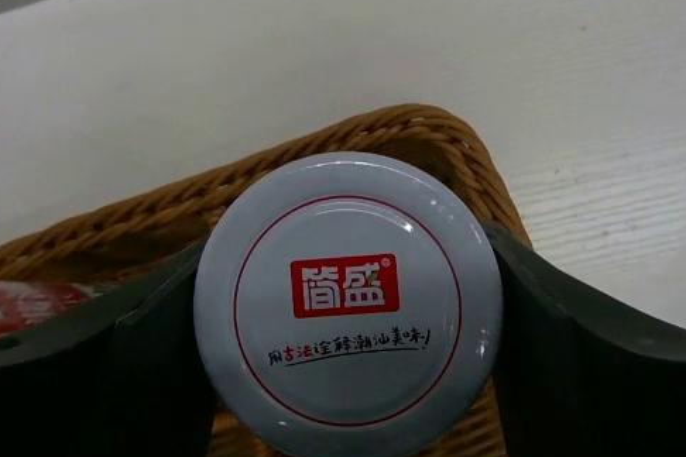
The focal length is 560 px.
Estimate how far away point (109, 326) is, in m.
0.082
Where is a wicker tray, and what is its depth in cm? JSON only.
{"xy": [115, 241], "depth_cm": 26.1}
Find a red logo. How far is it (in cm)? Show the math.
Position in the image: (360, 284)
Edge pixels: (293, 289), (397, 282)
Size in the image = √((397 - 293)² + (289 - 282)²) = 104 px
Actual size ≈ 1.9 cm
Depth = focal length × actual size / size in the image = 560 × 1.9 / 104 = 10.2 cm
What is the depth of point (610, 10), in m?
0.297
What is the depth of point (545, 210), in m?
0.279
